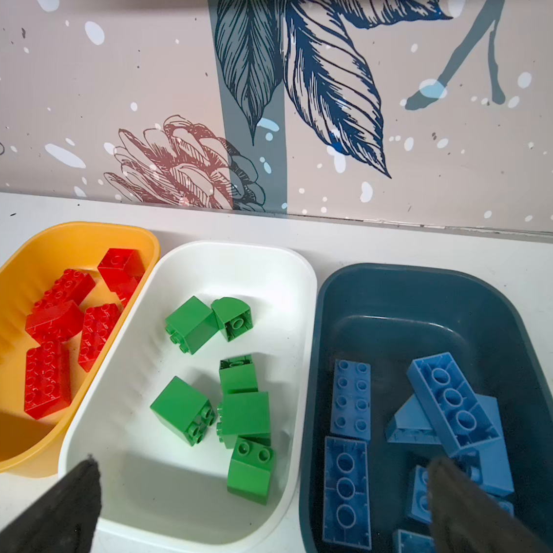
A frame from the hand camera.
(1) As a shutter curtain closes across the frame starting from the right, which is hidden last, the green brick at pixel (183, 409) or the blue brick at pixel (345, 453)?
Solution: The green brick.
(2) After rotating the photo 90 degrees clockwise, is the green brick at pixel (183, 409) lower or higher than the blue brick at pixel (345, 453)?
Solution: Higher.
